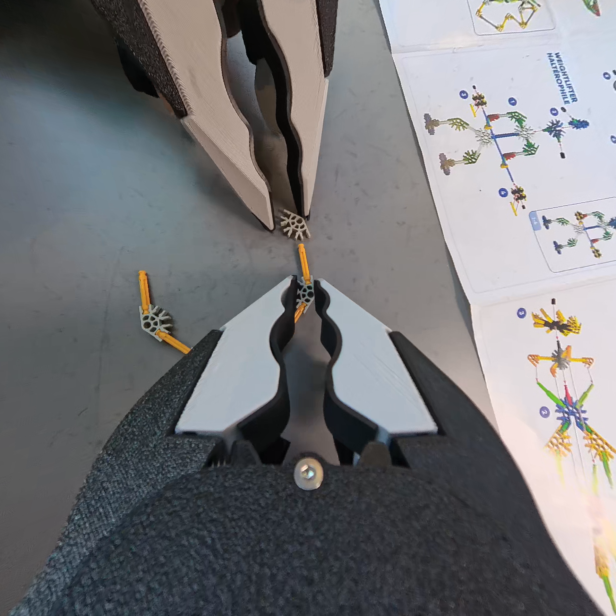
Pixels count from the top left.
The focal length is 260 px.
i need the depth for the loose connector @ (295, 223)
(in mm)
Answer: Looks like 158 mm.
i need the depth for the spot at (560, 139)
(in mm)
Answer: Looks like 191 mm.
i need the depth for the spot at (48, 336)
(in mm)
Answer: Looks like 139 mm.
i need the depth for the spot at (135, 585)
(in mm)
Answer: Looks like 39 mm.
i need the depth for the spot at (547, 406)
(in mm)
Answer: Looks like 161 mm.
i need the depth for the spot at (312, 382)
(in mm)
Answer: Looks like 150 mm.
